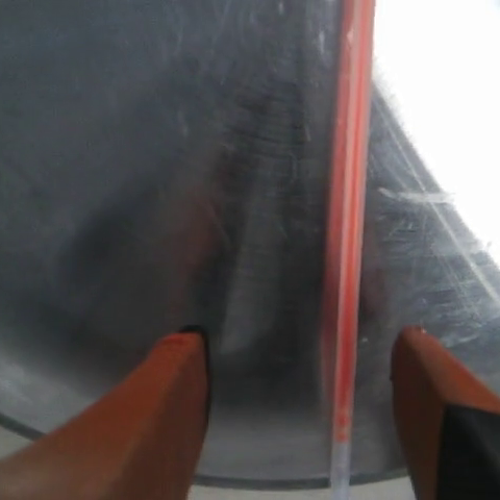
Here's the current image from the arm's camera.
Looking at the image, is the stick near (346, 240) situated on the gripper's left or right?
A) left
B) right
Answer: B
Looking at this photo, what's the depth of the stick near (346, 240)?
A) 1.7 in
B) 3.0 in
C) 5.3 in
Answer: C
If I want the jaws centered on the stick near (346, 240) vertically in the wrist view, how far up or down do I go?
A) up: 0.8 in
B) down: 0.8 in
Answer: A
